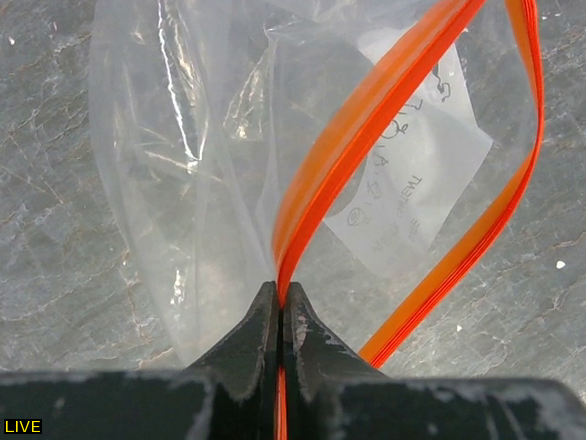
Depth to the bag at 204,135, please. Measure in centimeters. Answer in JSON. {"answer_cm": 31.9}
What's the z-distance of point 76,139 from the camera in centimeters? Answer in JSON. {"answer_cm": 32.1}
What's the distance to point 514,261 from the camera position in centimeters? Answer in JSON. {"answer_cm": 35.0}
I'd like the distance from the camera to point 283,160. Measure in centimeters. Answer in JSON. {"answer_cm": 31.8}
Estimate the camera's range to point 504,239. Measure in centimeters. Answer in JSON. {"answer_cm": 34.8}
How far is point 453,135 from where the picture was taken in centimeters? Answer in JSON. {"answer_cm": 32.9}
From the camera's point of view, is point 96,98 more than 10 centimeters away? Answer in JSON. {"answer": true}
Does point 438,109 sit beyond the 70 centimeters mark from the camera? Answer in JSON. {"answer": false}
